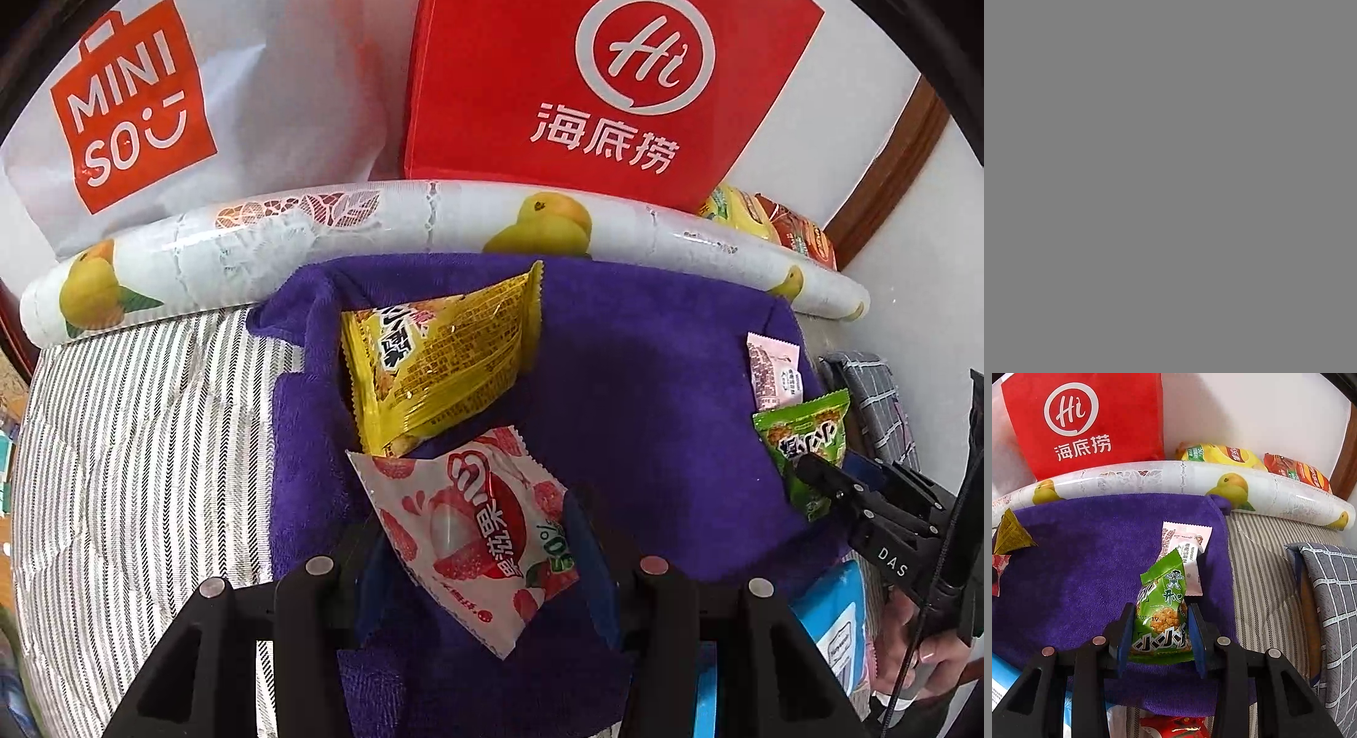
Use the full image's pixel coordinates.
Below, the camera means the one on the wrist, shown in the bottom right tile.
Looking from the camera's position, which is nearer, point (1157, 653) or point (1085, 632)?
point (1157, 653)

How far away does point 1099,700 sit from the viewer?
39mm

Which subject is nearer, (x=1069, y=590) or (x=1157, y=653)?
(x=1157, y=653)

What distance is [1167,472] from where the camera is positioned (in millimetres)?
182

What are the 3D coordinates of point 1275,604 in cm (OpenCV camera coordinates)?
(11.1, 5.1, 16.1)

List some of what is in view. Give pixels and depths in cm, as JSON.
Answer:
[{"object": "purple towel", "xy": [1073, 569], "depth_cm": 17.0}, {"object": "green snack bag", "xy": [1162, 620], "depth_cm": 9.8}]

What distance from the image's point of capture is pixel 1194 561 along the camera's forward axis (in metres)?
0.155

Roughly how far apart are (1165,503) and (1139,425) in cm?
11.1

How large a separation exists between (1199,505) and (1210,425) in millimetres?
210

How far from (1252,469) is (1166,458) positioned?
7.48 inches

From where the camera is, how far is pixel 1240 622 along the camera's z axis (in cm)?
15.0

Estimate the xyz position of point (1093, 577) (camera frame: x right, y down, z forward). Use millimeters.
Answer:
(-84, 22, 166)

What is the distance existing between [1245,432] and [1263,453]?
0.064 metres

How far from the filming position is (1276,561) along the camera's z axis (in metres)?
0.194

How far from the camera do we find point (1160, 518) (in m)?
0.198

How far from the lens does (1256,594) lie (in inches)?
6.63

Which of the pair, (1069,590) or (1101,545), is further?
(1101,545)

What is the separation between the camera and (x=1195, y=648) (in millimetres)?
83
